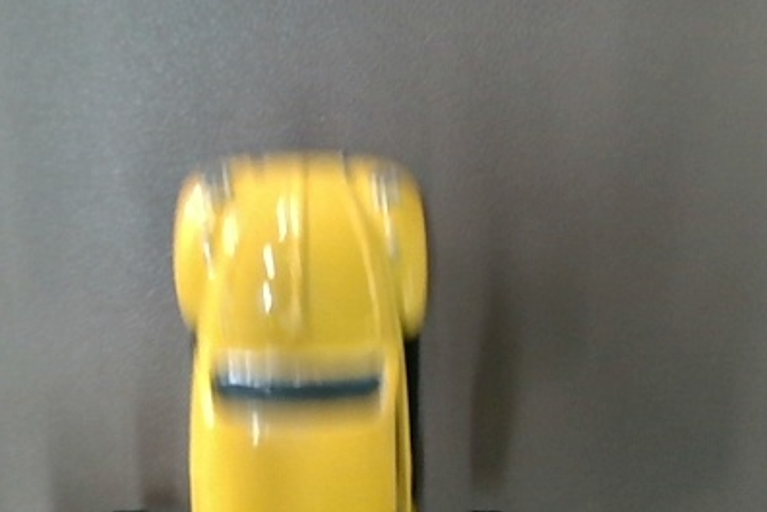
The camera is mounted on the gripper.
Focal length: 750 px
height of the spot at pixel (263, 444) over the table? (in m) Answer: It's 0.040m up.
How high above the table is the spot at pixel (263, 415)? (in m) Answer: It's 0.040m up.
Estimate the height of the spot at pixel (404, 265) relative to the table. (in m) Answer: It's 0.028m up.
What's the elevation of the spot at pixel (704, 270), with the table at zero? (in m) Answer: It's 0.000m up.
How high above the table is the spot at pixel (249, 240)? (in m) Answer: It's 0.033m up.
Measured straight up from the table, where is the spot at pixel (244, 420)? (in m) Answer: Its height is 0.039m.
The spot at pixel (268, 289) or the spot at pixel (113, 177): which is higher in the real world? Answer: The spot at pixel (268, 289) is higher.
